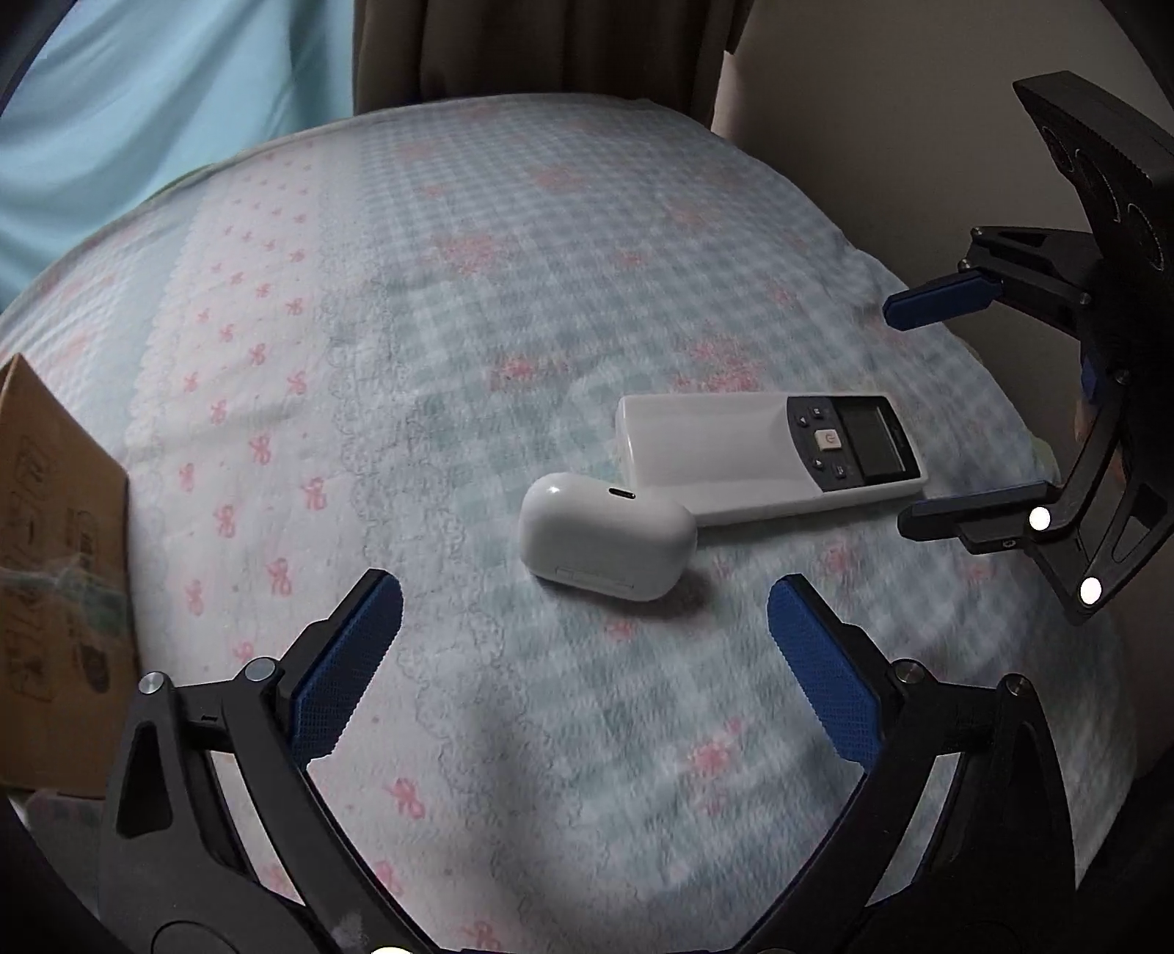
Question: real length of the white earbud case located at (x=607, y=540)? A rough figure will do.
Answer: 6cm

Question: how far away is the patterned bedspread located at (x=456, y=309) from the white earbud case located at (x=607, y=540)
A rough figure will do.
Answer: 15cm

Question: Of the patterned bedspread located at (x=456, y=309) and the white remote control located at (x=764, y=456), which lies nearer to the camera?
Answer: the white remote control

